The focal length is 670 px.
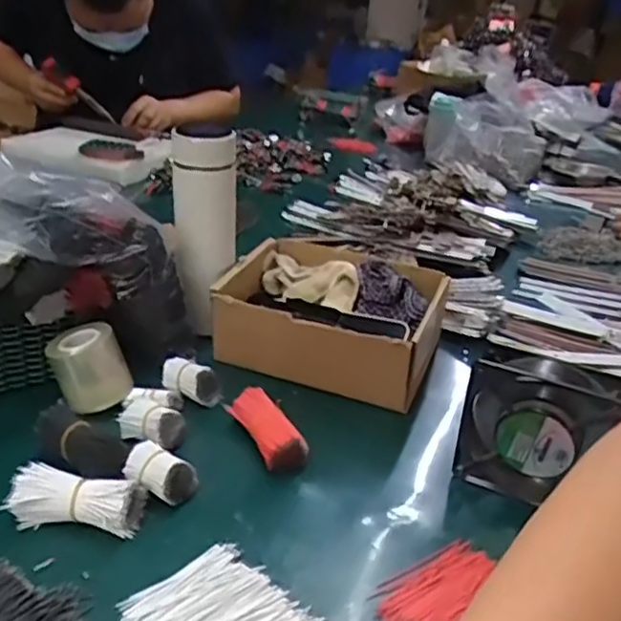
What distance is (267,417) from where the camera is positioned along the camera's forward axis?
590 mm

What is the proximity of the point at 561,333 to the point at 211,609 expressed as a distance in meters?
0.515

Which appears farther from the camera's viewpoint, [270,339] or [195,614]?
[270,339]

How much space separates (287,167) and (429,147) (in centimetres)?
41.9

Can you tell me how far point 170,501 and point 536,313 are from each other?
47.6cm

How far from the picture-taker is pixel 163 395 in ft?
2.039

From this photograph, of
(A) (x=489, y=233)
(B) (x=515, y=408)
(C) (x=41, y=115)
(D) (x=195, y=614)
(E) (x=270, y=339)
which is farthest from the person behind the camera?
(C) (x=41, y=115)

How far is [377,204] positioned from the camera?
3.507 feet

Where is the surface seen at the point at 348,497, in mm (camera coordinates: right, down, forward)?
(31, 153, 546)

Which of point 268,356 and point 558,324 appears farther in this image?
point 558,324

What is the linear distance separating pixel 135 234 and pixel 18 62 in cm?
117.3

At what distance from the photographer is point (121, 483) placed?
1.640ft

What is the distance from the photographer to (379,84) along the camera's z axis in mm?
2561

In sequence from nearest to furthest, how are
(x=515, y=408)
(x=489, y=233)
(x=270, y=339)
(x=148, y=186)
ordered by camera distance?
1. (x=515, y=408)
2. (x=270, y=339)
3. (x=489, y=233)
4. (x=148, y=186)

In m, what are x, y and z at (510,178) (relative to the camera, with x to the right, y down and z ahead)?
(0.421, -0.278, 1.399)

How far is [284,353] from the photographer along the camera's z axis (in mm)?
673

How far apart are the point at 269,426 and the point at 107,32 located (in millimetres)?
1104

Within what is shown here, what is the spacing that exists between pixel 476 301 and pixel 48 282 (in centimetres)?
47.5

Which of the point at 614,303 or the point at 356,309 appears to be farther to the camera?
the point at 614,303

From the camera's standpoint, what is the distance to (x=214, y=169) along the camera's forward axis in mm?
670

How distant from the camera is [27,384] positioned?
2.114 feet

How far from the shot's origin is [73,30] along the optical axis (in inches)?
56.15

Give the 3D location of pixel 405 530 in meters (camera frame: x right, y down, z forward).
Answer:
(0.073, 0.170, 0.514)
